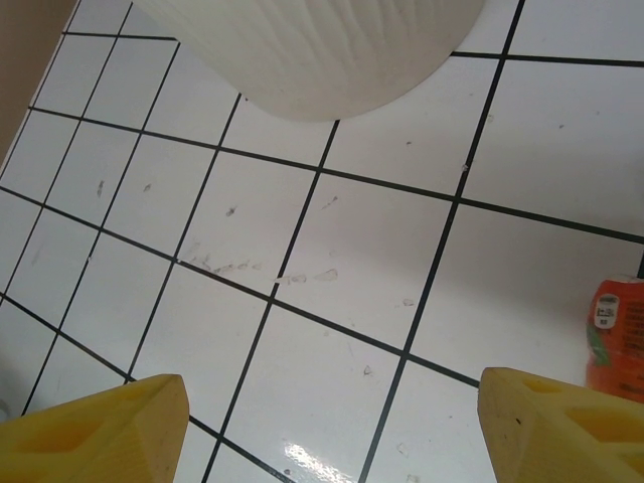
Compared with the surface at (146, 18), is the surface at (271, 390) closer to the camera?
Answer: yes
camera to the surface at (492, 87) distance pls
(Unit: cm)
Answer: Roughly 25.3 cm from the viewpoint.
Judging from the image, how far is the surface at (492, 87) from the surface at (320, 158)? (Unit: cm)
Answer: Roughly 12.3 cm in a straight line.
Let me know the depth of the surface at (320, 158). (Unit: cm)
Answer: Around 29.1 cm.
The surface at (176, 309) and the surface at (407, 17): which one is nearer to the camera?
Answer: The surface at (407, 17) sits closer.
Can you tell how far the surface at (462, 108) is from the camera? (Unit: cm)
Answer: Depth: 25.8 cm.
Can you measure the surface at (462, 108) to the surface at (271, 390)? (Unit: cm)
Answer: It's about 22.4 cm.
